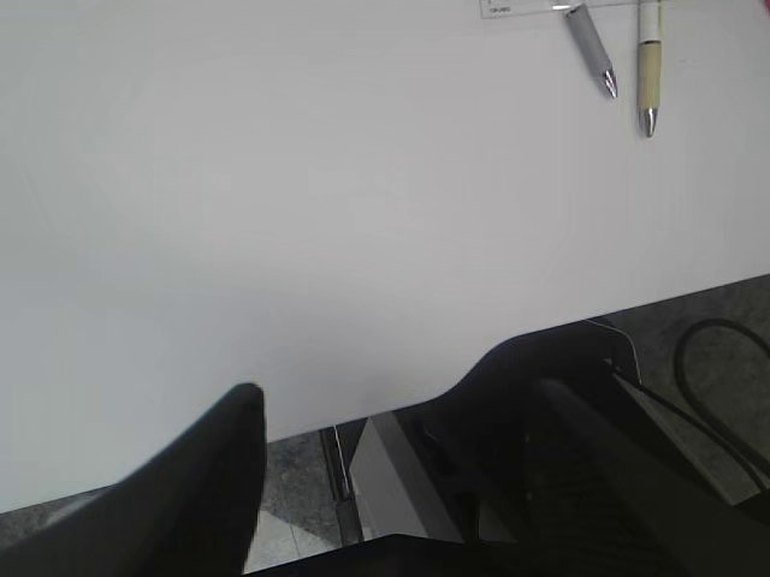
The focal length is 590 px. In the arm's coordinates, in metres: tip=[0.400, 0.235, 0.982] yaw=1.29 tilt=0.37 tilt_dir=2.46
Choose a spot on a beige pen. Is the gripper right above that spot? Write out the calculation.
Beige pen: at (647, 101)
Where the gripper would land: (334, 313)
Offset right in the image ~ 0.183 m
Offset up in the image ~ 0.124 m
Image right, in the arm's axes = (cos(yaw), sin(yaw)) = (cos(1.29), sin(1.29)) = (0.277, 0.961)
Image up, in the arm's axes = (-sin(yaw), cos(yaw)) = (-0.961, 0.277)
Move = offset right * image right + offset up * image up = 0.183 * (0.277, 0.961) + 0.124 * (-0.961, 0.277) = (-0.068, 0.210) m
Target = tip + move = (0.400, 0.235) + (-0.068, 0.210) = (0.332, 0.445) m
Distance to move = sqrt((-0.068)**2 + 0.210**2) = 0.221 m
Lined up (within 0.02 m)? 0.221 >= 0.02, so no
